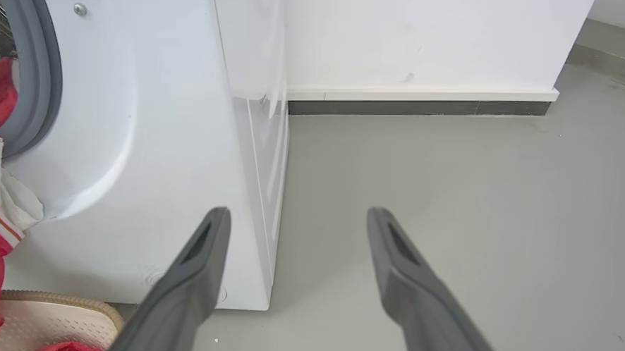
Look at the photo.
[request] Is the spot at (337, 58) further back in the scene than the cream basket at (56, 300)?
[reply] Yes
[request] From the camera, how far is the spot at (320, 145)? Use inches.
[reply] It's about 33.8 in away.
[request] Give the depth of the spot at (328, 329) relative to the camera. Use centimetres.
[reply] I'd estimate 52.6 cm.
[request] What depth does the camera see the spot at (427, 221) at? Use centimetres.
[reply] That's 68.3 cm.
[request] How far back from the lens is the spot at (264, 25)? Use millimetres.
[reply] It's roughly 443 mm from the lens.
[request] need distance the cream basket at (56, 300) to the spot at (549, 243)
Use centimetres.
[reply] It's about 78.8 cm.
